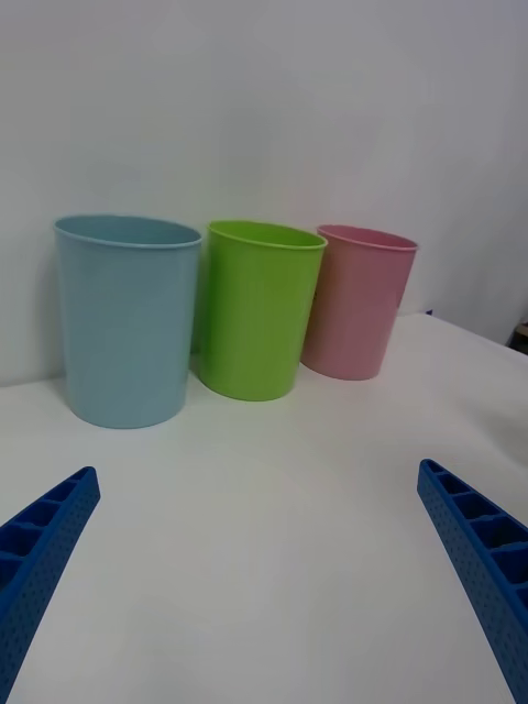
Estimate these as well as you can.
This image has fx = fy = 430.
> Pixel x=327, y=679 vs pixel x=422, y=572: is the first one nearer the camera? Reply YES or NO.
YES.
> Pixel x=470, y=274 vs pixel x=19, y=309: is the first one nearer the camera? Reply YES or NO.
NO.
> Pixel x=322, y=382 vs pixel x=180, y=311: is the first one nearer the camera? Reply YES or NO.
NO.
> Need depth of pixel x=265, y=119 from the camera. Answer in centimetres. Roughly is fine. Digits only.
59
